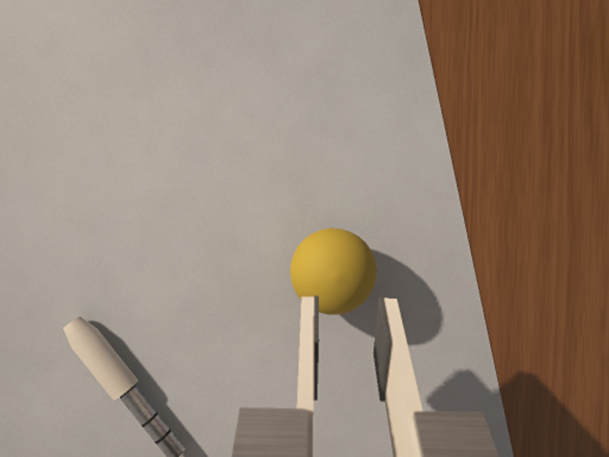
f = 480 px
### Distance the end effector must still advance to draw even with the plug?
1.2 cm

### find the forward offset of the ball from the fingertips along the gripper's pointing direction
1.7 cm

### State the lateral offset of the plug with respect to the gripper tips.
Left by 7.4 cm

### Is the surface at <343, 47> beyond where the jaws end up after a 4.5 cm advance along their pointing direction?
Yes

### How far must the end effector move forward until its tips are level with the surface at <244, 317>?
3.1 cm

### How far above or below the gripper's pointing line does the plug sit in the in-hand camera?
Down by 3.8 cm

### Can you confirm the surface at <224, 154> lies to the right of the end effector?
No

### How far must the arm move sideways so the gripper is aligned with the ball?
Left by 0.3 cm

